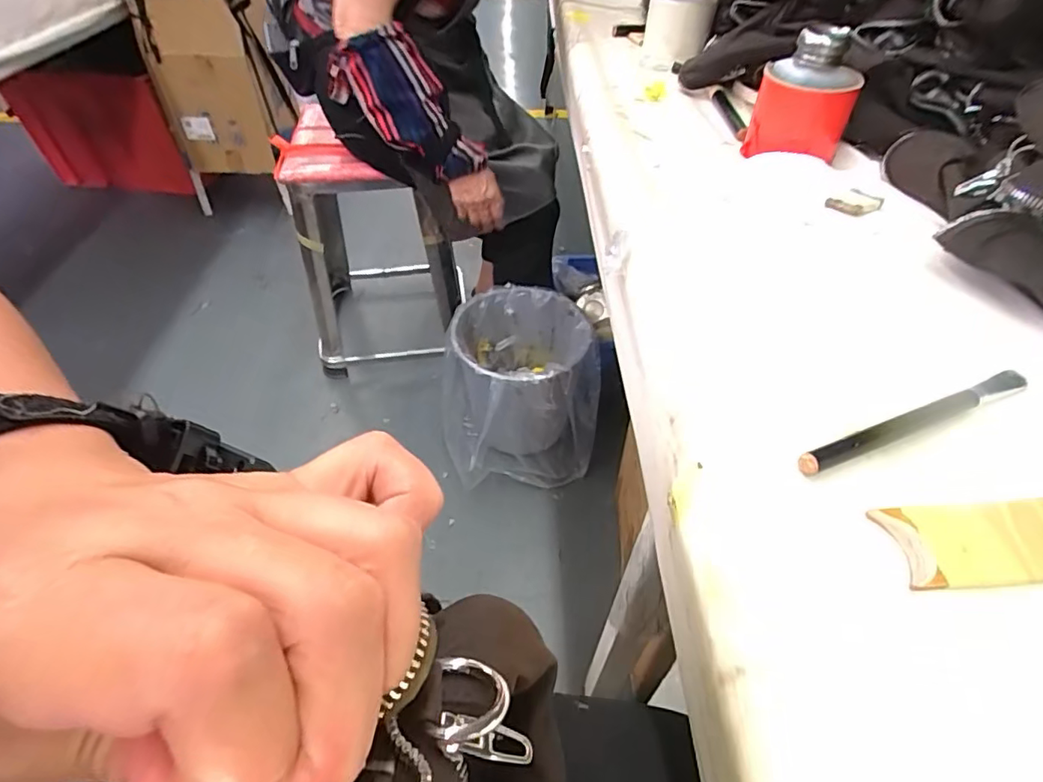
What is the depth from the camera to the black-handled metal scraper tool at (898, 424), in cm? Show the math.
Edges: (798, 468), (1023, 376)
True size parallel to the image plane: about 11.8 cm
Size in the image = sqrt((1023 - 798)^2 + (468 - 376)^2) = 243 px
Focal length: about 550 px
Distance from the camera = focal length * true size / size in the image = 550 * 11.8 / 243 = 26.7 cm
